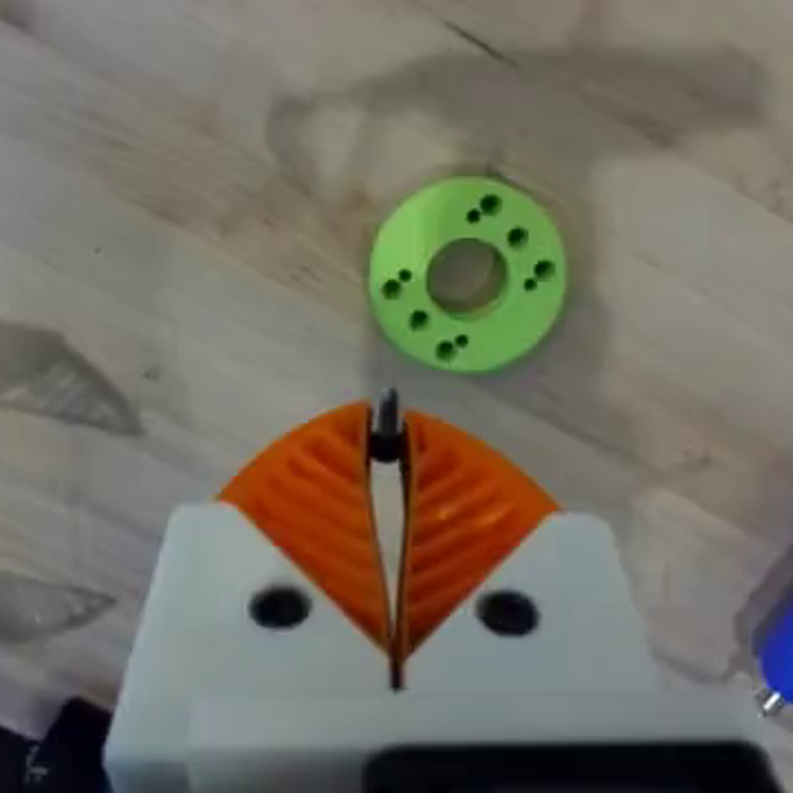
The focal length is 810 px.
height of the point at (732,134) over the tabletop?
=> It's 0.0 cm up.
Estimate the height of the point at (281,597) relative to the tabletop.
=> It's 27.7 cm up.
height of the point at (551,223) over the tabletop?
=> Its height is 1.8 cm.
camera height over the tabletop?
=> It's 37.4 cm up.
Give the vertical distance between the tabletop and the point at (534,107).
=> It's 0.0 cm up.
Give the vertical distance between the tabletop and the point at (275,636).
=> It's 28.6 cm up.
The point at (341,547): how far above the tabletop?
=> It's 26.3 cm up.
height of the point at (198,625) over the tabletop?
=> Its height is 28.5 cm.
